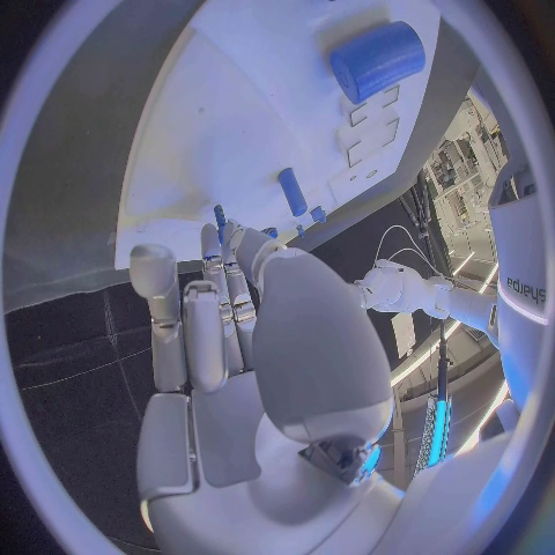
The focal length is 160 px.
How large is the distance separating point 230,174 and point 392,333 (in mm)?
1347

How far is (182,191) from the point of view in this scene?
0.11 m

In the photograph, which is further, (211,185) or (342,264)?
(342,264)

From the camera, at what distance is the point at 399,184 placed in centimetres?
36.9

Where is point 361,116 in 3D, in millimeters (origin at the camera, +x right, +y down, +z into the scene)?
(79, -114, 96)

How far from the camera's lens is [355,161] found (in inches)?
5.91

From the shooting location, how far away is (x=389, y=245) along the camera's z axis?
636 mm

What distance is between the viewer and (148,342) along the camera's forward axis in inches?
21.90

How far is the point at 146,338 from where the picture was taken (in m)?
0.56

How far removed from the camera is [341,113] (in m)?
0.10

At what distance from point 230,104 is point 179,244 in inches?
6.12

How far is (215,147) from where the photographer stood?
9.2 cm

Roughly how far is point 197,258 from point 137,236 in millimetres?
133

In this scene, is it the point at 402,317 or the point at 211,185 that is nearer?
the point at 211,185

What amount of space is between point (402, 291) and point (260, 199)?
371 millimetres

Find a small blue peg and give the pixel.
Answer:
(221, 215)

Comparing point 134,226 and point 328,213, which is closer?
point 134,226

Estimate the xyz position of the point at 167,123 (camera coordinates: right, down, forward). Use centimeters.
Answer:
(-6.0, -7.0, 6.0)
